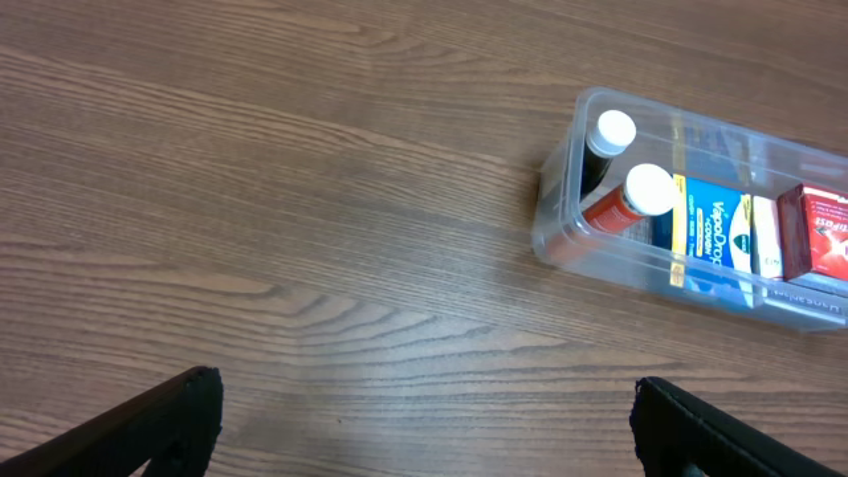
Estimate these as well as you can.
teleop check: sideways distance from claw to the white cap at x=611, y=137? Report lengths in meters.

0.133 meters to the right

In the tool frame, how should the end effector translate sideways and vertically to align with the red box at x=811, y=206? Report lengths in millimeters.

339 millimeters to the right, then 66 millimeters down

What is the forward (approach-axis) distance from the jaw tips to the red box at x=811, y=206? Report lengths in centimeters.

27.9 centimeters

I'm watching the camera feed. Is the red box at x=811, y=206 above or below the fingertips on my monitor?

Above

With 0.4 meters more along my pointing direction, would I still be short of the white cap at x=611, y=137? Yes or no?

No

